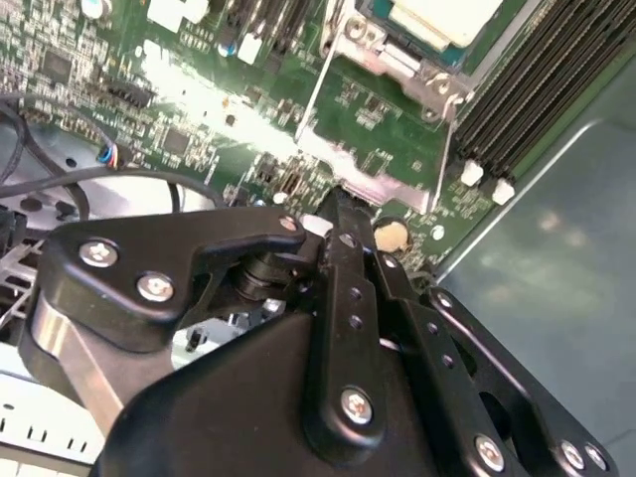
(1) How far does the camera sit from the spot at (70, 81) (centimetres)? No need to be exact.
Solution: 18
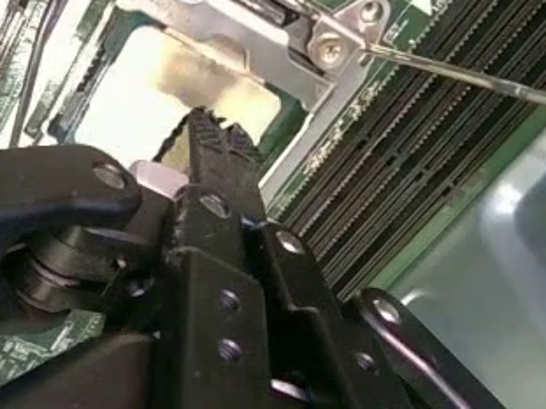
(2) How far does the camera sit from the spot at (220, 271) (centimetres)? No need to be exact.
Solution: 10
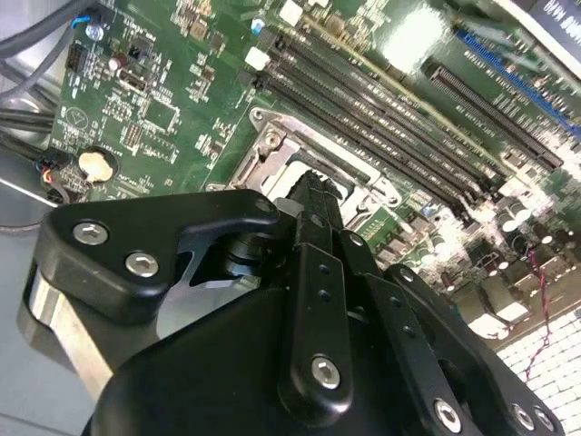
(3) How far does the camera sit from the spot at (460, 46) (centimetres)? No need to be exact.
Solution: 17
